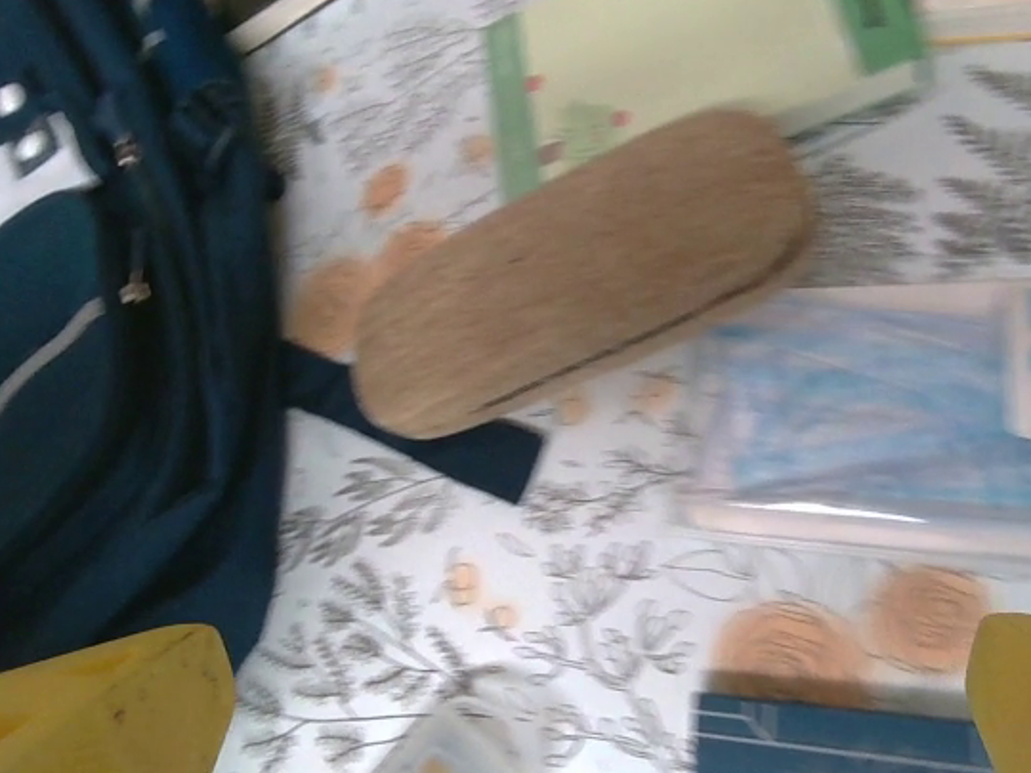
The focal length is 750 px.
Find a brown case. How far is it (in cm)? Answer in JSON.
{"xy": [585, 268], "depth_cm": 21.8}
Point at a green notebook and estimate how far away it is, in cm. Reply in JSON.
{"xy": [709, 39], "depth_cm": 26.5}
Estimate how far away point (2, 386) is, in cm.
28.7
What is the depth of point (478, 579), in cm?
24.6
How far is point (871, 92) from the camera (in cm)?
23.3
